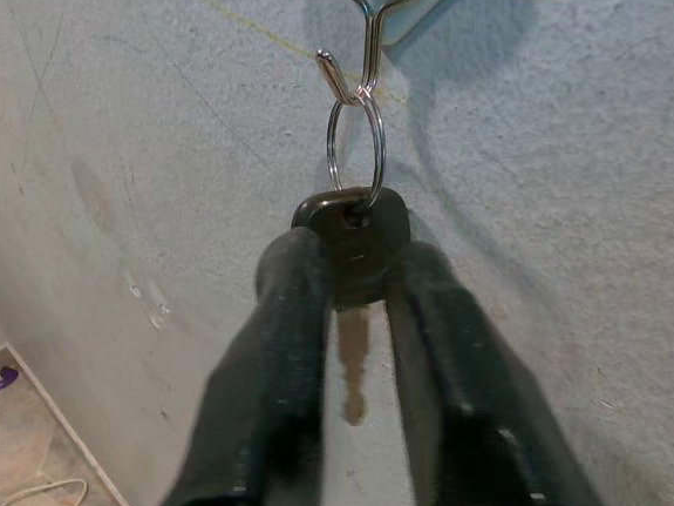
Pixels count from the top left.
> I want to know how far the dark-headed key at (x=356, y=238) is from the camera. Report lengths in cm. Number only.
12.4
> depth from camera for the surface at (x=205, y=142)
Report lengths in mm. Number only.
185
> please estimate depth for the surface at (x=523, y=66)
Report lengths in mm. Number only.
93
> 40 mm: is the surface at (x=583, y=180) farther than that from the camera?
Yes.
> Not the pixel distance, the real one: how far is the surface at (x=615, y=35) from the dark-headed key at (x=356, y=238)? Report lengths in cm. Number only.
6.9
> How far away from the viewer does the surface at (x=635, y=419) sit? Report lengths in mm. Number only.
108
